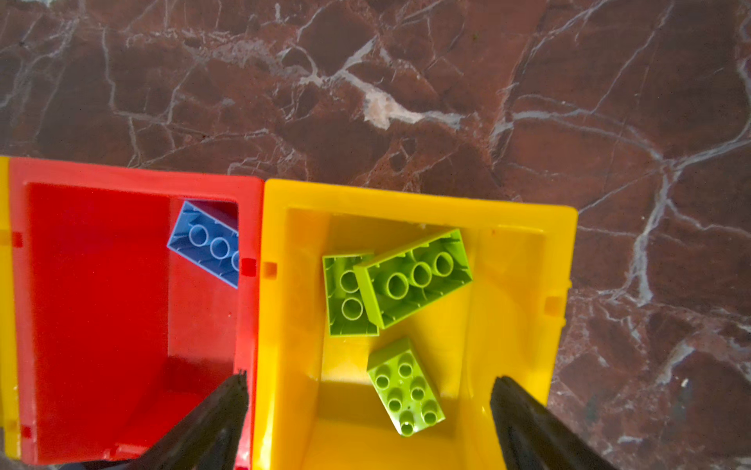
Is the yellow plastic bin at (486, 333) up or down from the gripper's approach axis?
Down.
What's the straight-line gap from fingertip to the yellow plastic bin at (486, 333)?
8.9 centimetres.
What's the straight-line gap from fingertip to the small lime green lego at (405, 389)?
8.6 centimetres.
